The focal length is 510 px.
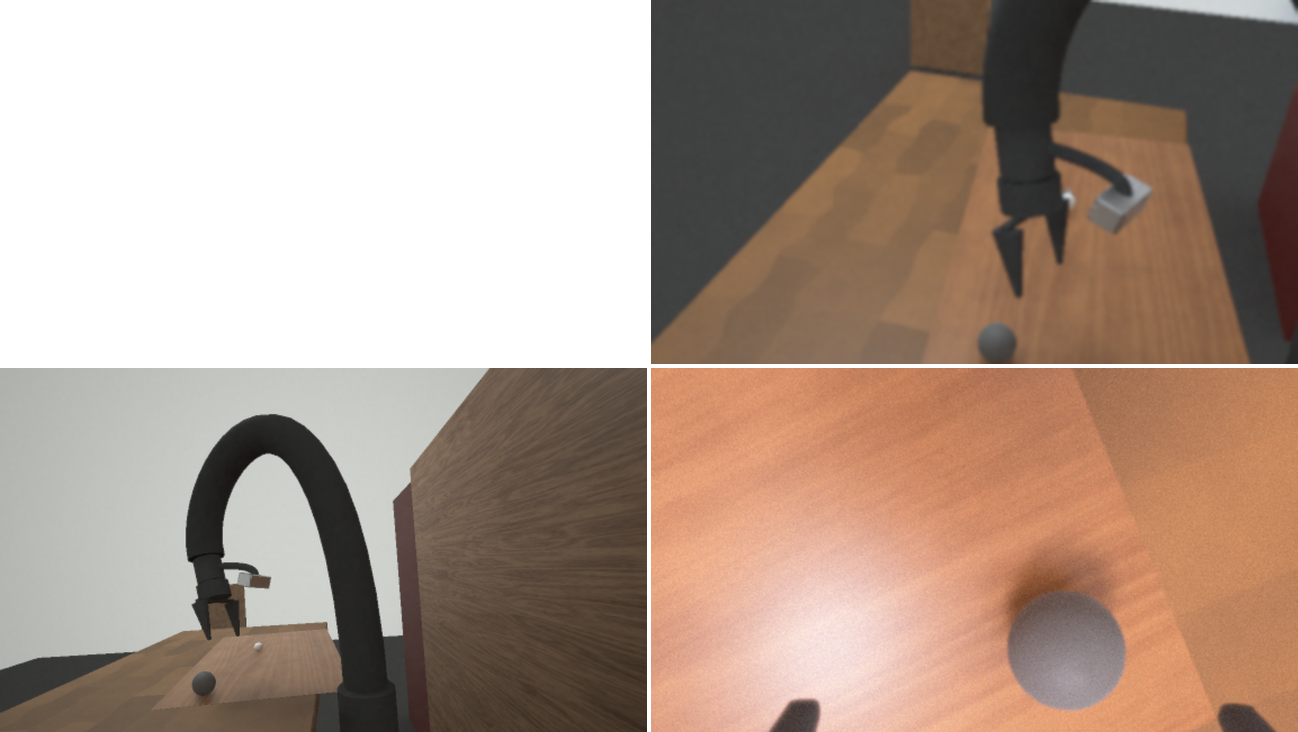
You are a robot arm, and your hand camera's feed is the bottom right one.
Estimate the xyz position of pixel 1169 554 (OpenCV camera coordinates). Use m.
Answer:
(0.075, 0.002, 0.196)

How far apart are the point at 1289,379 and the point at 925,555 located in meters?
0.147

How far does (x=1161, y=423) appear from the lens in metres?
0.183

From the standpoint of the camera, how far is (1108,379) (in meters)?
0.177

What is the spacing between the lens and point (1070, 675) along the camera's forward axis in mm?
157

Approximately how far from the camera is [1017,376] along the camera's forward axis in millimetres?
172

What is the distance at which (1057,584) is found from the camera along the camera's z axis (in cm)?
19.2

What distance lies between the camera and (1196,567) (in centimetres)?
19.9

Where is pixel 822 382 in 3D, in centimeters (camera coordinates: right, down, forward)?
(-4.9, -5.4, 16.3)

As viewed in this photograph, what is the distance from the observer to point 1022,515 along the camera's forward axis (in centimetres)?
18.4

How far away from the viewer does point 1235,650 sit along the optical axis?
0.692ft

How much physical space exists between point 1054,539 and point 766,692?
11.9 cm

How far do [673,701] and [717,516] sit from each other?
7.0cm

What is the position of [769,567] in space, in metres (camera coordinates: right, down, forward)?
(-0.071, 0.006, 0.175)

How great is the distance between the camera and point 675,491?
16.4 centimetres
